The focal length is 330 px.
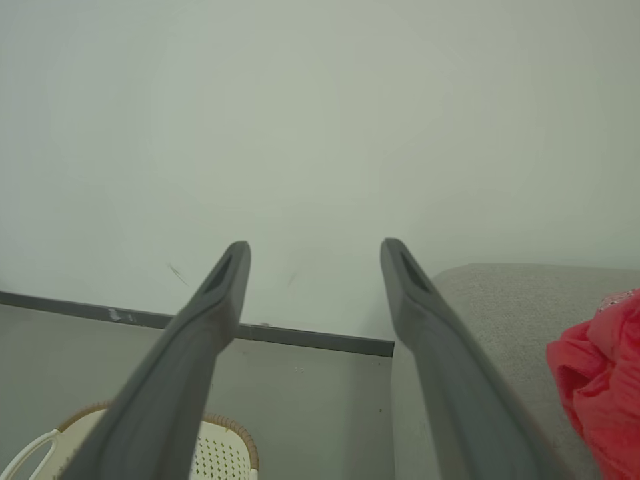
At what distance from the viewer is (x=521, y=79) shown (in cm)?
41.5

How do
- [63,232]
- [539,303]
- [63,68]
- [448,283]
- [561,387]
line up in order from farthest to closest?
1. [63,232]
2. [63,68]
3. [448,283]
4. [539,303]
5. [561,387]

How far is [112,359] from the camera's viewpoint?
689 millimetres

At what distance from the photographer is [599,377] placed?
0.18 metres

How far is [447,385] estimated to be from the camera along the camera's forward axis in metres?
0.07

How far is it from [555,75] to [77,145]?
733mm

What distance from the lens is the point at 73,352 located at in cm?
70.2

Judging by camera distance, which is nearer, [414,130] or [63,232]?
[414,130]

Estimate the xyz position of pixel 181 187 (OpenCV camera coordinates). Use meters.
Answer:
(-0.244, -0.093, 0.570)

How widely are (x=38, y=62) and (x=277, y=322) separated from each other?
2.064ft

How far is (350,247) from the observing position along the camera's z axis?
0.58 m

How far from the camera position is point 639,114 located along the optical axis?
0.41 metres

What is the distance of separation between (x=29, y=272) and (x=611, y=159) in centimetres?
114.9

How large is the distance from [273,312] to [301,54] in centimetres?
47.5

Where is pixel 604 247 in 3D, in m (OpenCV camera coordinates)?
(0.420, 0.011, 0.508)

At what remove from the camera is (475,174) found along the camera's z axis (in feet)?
1.59

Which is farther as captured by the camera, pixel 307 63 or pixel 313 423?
pixel 313 423

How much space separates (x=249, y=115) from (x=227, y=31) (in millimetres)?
111

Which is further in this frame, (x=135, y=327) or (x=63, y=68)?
(x=135, y=327)

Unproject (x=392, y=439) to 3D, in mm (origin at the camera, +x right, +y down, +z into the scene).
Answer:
(122, 337, 569)

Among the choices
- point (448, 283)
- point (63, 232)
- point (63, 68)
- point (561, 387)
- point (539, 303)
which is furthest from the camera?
point (63, 232)

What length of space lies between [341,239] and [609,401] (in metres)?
0.43

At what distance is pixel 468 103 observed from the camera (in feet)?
1.44
